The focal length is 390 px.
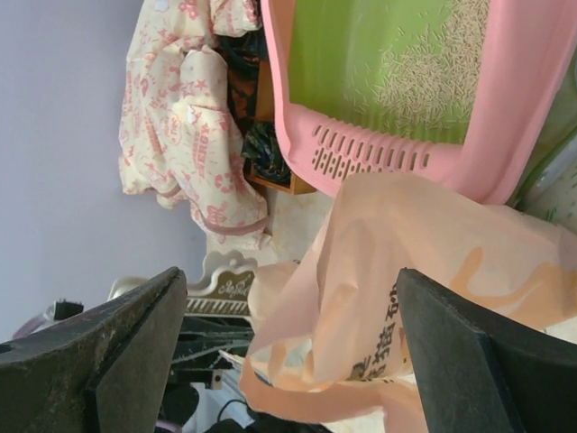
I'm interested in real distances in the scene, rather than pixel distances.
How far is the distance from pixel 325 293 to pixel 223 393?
2.343ft

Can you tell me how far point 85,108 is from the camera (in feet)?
2.105

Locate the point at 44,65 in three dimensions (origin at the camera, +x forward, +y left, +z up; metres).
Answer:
(0.594, 0.363, 0.225)

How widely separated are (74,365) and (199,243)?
778mm

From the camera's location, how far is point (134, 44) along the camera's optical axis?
23.43 inches

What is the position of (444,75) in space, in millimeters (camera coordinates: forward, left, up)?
(390, -160, 144)

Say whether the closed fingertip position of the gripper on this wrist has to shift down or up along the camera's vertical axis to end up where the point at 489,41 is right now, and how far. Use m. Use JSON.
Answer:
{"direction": "up", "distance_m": 0.132}

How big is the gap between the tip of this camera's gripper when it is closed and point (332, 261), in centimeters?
2.5

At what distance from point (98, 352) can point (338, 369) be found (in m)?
0.131

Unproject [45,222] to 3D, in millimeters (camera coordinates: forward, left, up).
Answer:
(640, 390, -10)

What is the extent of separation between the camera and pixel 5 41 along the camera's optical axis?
1.830ft

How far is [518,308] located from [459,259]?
8.0cm

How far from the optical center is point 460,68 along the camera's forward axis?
37.6 cm

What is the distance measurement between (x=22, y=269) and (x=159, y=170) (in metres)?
0.272

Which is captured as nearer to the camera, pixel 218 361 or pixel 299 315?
pixel 299 315

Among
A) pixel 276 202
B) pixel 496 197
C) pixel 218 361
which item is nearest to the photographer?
pixel 496 197

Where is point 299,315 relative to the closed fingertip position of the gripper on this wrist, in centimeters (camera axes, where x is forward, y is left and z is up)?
(1.8, -0.3, -2.1)

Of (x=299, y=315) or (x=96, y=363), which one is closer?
(x=96, y=363)

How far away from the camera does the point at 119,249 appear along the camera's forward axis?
28.72 inches

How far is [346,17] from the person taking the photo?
1.526ft

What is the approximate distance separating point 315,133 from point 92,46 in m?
0.438

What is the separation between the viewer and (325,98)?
1.589ft

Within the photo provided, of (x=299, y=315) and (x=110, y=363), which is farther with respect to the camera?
(x=299, y=315)

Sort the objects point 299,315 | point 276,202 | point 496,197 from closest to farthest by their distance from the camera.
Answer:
point 299,315 → point 496,197 → point 276,202

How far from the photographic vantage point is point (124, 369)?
0.313ft

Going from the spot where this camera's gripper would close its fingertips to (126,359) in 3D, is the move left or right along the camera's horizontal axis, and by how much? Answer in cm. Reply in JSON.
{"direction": "left", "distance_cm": 4.2}

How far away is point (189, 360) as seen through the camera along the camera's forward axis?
334 millimetres
